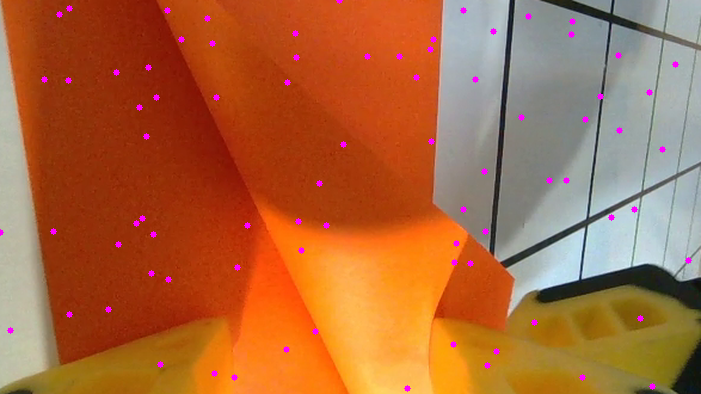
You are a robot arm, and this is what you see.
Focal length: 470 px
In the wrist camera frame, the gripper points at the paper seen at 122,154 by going up.
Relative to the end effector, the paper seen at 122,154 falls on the left.
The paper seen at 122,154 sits 7.7 cm from the camera.
